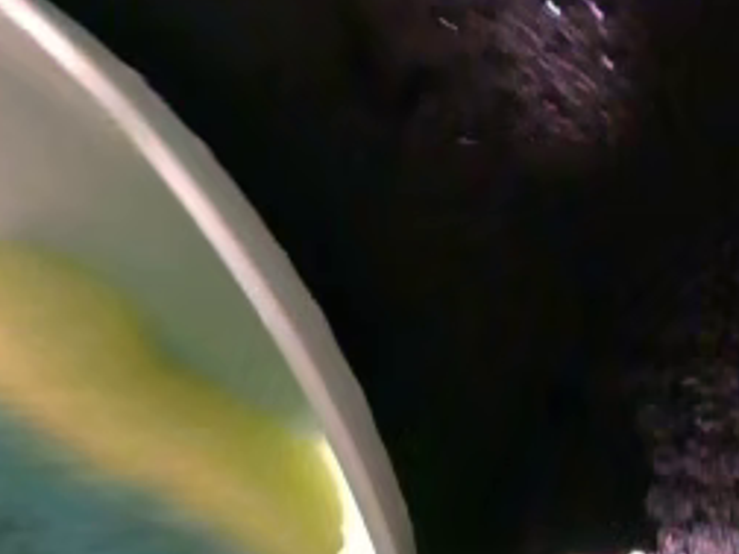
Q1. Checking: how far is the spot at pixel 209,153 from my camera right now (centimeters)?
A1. 10.4 cm.

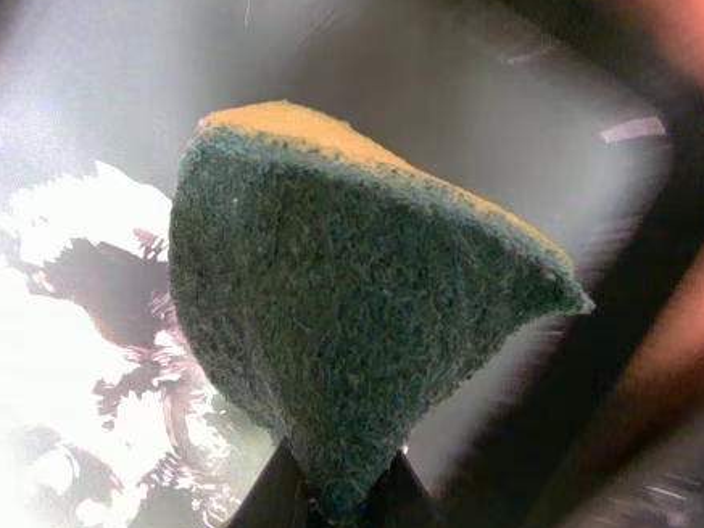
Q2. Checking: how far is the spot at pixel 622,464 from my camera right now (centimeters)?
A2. 19.8 cm.

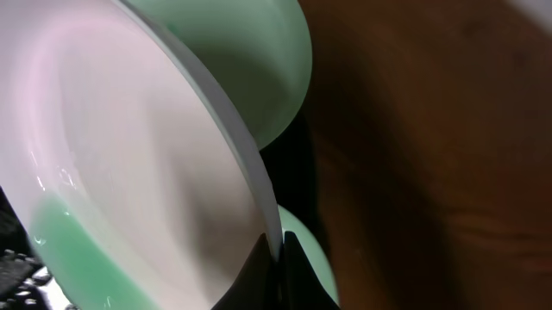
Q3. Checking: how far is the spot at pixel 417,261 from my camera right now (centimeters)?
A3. 30.1 cm.

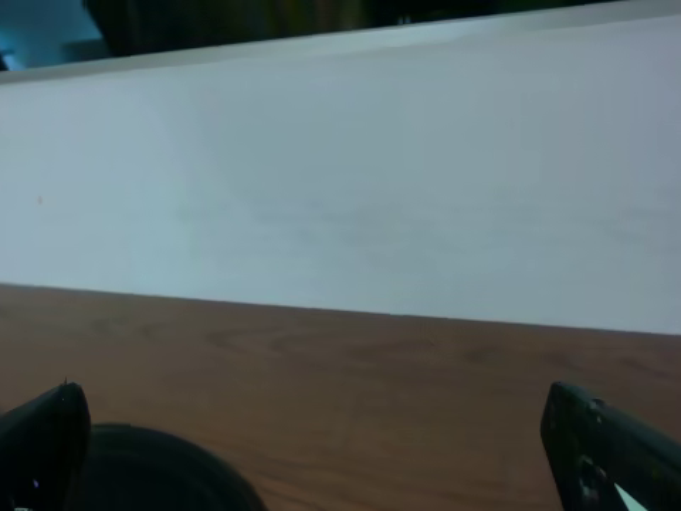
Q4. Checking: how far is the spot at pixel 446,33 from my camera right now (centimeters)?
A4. 52.1 cm.

